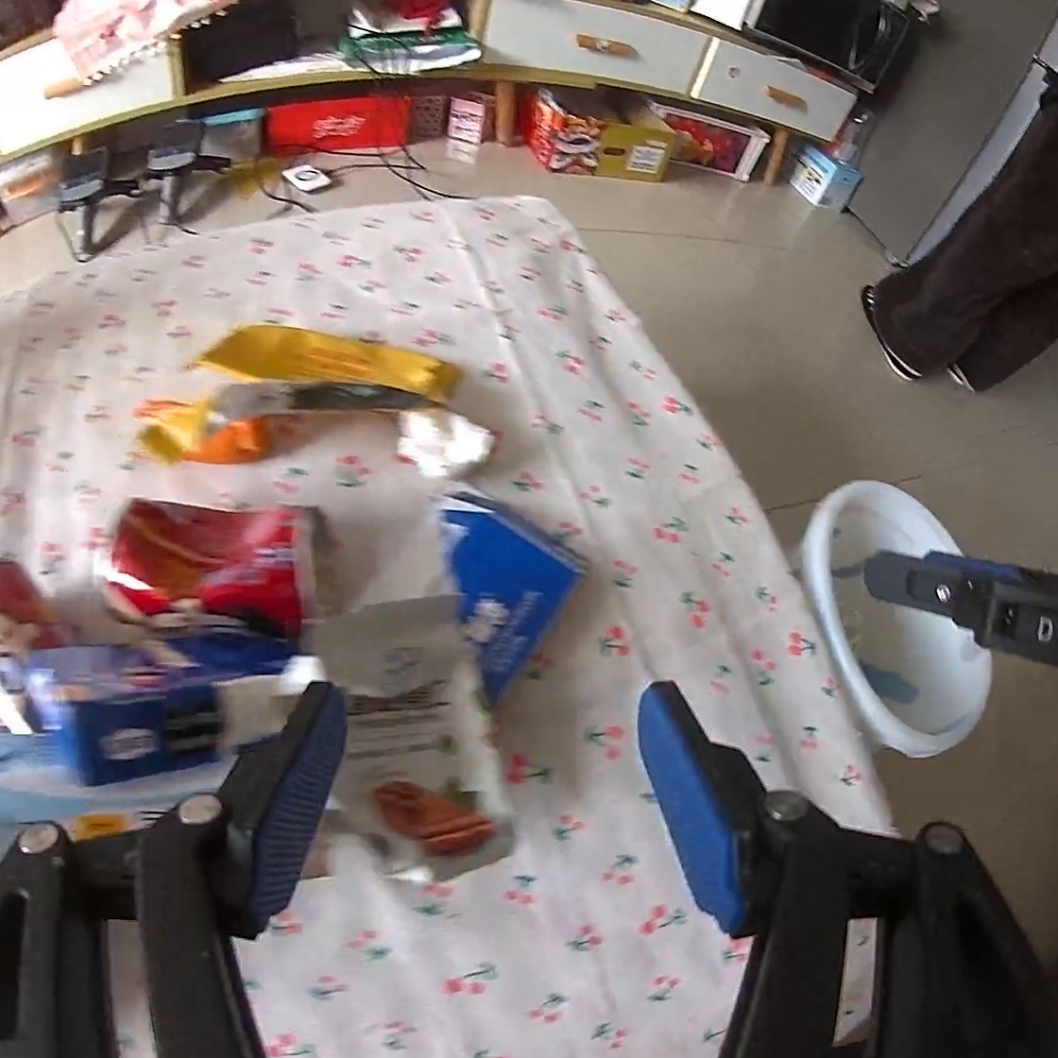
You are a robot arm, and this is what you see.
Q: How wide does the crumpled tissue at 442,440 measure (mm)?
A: 42 mm
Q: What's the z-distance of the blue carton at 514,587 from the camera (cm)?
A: 22.5 cm
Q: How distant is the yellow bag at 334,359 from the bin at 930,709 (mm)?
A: 442 mm
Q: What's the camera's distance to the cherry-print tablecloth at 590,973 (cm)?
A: 17.7 cm
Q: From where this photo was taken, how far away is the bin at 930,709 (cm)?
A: 31.4 cm
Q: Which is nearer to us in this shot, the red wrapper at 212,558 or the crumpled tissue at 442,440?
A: The red wrapper
